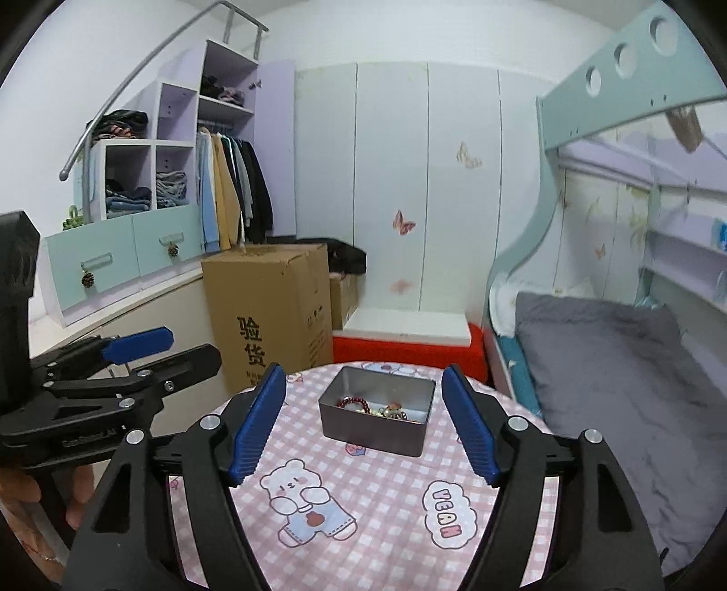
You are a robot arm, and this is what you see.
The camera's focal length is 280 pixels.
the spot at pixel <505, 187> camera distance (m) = 1.25
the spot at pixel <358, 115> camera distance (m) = 1.30
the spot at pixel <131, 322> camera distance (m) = 0.70
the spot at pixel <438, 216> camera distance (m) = 1.40
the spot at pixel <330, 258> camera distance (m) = 1.30
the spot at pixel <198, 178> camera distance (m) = 1.03
